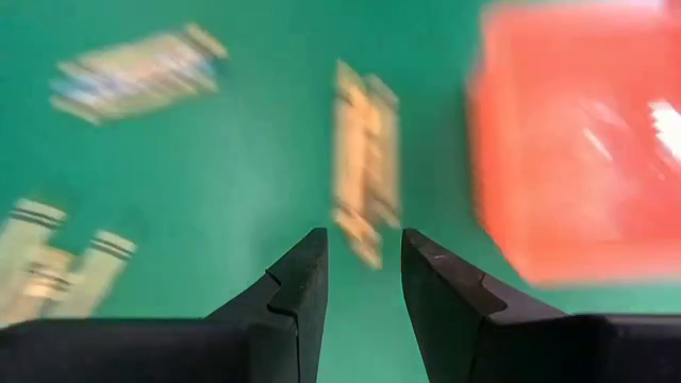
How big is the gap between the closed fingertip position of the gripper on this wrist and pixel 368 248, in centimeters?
9.3

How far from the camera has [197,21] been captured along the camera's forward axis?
0.21 meters

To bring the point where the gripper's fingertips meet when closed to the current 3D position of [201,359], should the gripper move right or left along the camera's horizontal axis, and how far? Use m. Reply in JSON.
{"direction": "left", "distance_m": 0.024}

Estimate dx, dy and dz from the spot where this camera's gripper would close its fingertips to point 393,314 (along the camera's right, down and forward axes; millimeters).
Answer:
(22, 54, 91)

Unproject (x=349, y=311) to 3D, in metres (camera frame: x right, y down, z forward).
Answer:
(0.007, 0.070, 0.200)

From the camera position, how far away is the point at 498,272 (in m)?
0.20

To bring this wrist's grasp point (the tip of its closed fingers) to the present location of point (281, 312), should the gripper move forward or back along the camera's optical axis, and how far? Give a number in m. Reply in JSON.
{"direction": "back", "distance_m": 0.049}

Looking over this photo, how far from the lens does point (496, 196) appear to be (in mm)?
194

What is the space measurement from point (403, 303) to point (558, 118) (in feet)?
0.47

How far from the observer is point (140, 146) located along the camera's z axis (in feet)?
0.68

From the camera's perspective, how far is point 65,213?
0.20m

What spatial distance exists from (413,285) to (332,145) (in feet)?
0.42

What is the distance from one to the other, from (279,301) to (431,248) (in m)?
0.04

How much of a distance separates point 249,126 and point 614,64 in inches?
8.27

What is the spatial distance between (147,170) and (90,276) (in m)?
0.07

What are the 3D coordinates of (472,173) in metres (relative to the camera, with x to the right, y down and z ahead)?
(0.081, -0.009, 0.207)

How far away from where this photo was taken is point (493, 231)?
0.651 feet

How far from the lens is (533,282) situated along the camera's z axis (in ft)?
0.66

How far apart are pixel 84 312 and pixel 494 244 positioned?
0.792 feet

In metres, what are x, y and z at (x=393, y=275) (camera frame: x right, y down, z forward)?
(0.033, 0.050, 0.202)

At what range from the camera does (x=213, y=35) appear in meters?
0.21

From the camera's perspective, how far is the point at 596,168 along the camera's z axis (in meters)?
0.20
